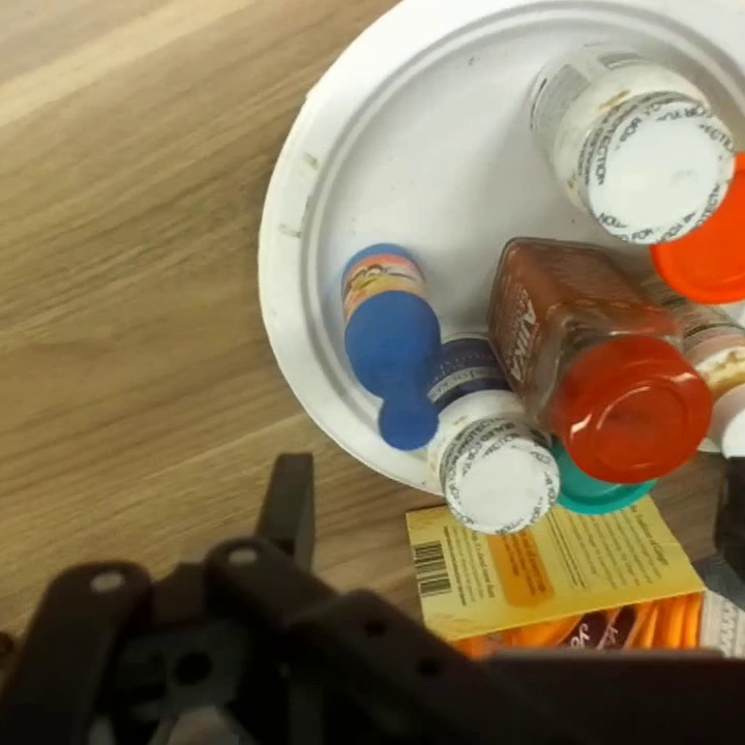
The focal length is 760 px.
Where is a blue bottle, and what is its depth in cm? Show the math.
Position in the image: (393, 329)
Edge pixels: (346, 349), (440, 345)
Span in the image = sqrt((440 - 346)**2 + (349 - 345)**2) = 94 px
Real span ~ 3.2 cm
Distance from the camera = focal length * real span / span in the image = 760 * 3.2 / 94 = 25.9 cm
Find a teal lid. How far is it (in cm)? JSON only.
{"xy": [591, 498], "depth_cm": 27.7}
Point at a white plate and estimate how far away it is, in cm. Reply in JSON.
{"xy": [411, 169], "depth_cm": 28.5}
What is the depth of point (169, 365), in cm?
31.9
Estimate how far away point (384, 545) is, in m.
0.376
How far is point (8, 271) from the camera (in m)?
0.294
